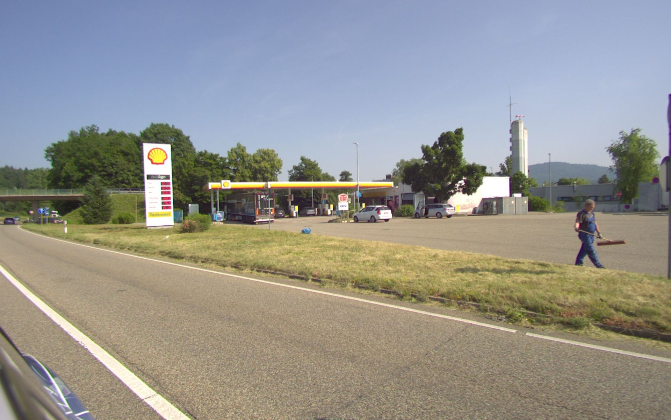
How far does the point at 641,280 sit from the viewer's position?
17.6 feet

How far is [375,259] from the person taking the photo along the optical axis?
8.64 meters

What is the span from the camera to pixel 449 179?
134 feet

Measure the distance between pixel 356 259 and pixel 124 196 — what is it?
79694 millimetres

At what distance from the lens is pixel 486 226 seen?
2136 centimetres

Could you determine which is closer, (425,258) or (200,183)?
(425,258)

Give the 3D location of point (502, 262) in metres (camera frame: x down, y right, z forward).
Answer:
(1.18, 3.89, 7.88)

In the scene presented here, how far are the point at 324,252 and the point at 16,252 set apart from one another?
12599mm

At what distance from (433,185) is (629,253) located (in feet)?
95.2

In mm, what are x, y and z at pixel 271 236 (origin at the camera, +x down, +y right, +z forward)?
(1179, -2567, 15307)

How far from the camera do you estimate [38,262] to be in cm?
1068

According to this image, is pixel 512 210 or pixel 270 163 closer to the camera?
pixel 512 210

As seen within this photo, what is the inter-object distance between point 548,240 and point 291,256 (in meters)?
10.2

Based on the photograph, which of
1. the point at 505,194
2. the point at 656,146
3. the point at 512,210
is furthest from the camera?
the point at 656,146

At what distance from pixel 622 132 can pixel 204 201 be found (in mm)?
83140

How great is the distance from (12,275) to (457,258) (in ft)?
34.9

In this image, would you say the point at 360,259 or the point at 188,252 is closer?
the point at 360,259

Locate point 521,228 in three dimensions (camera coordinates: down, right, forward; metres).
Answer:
(1.03, 10.62, 19.31)

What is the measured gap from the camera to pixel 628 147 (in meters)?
63.8

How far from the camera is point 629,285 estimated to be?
16.7 feet

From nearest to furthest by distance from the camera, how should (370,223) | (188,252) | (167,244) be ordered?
1. (188,252)
2. (167,244)
3. (370,223)

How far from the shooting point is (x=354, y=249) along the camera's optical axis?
10.7m

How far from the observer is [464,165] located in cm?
3840
